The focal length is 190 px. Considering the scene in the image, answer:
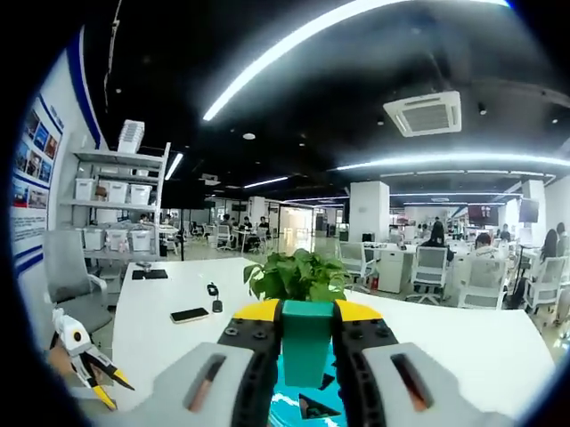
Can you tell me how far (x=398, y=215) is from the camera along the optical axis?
5335mm

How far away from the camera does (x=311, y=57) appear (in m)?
1.38

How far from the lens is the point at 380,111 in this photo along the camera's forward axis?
2.12 meters

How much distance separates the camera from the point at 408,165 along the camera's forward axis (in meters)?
4.05

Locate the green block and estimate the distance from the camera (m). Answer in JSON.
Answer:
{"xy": [306, 349], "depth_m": 0.096}

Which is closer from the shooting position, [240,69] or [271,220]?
[240,69]

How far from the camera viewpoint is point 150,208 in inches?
61.39

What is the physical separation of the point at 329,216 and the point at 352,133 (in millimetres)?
2825

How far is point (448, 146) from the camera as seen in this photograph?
2493mm

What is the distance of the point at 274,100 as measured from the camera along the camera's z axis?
2167 mm

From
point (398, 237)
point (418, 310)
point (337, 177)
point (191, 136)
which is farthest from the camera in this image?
point (337, 177)

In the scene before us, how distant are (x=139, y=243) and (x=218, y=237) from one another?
4.35 metres

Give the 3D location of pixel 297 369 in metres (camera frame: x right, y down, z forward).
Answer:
(-0.001, 0.107, 0.099)

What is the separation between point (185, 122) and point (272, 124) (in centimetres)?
156.1

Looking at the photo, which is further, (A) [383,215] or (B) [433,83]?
(A) [383,215]

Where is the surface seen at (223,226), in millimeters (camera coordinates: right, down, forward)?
(-2513, 307, 5874)

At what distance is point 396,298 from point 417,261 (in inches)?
30.10

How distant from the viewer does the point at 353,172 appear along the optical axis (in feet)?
15.73
